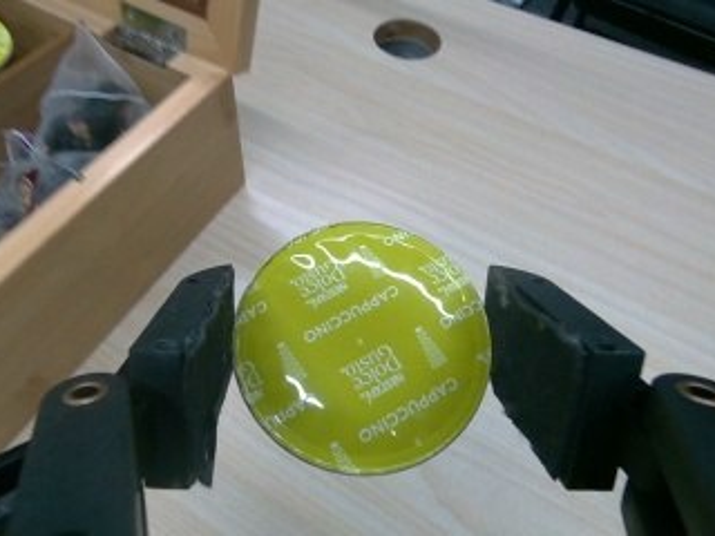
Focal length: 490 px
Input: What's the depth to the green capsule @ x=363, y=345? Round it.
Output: 3 inches
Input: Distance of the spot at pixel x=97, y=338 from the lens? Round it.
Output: 8 inches
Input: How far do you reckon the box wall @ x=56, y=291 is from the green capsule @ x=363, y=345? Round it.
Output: 6 inches
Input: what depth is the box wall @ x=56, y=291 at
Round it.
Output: 7 inches
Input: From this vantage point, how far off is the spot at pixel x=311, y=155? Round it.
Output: 11 inches
